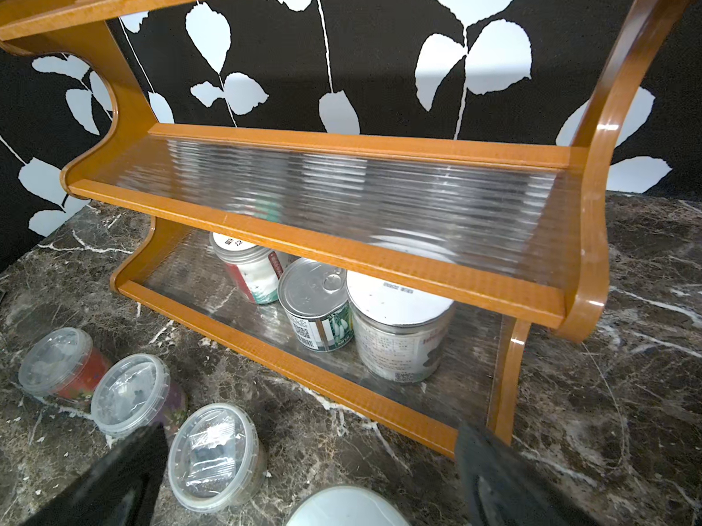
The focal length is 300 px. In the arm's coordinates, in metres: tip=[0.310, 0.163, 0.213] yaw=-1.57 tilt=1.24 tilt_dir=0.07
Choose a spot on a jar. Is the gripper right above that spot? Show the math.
Jar: at (341, 507)
Spot straight below the gripper: (344, 497)
Error right in the picture ~ -0.002 m
Error up in the picture ~ -0.004 m
Picture right, in the arm's axes = (cos(yaw), sin(yaw)) = (cos(-1.57), sin(-1.57)) = (0.001, -1.000)
Picture up, in the arm's axes = (-sin(yaw), cos(yaw)) = (1.000, 0.001)
Move = error right * picture right + error up * picture up = -0.002 * (0.001, -1.000) + (-0.004) * (1.000, 0.001) = (-0.004, 0.002) m
New position = tip + move = (0.310, 0.163) + (-0.004, 0.002) = (0.306, 0.165) m
Length of the move = sqrt((-0.004)**2 + 0.002**2) = 0.004 m
Lined up (within 0.02 m)? 0.004 < 0.02, so yes
